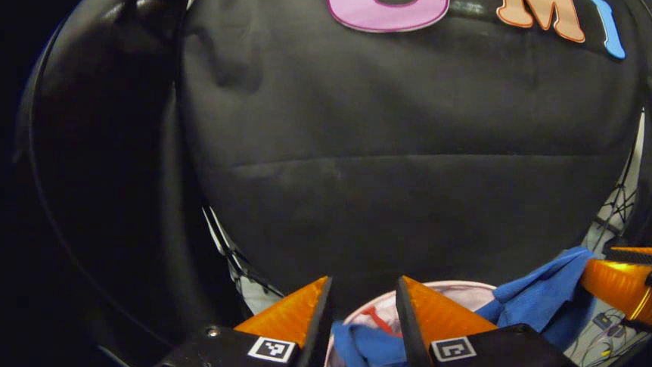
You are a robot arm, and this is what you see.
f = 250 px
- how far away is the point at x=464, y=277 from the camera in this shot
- The camera is 23.5 inches from the point at x=464, y=277.
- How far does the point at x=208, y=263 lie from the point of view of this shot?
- Depth: 19.8 inches.
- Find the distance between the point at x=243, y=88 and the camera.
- Approximately 17.6 inches.
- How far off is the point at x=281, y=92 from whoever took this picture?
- 17.8 inches or so.
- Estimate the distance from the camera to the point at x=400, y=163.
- 18.6 inches or so.
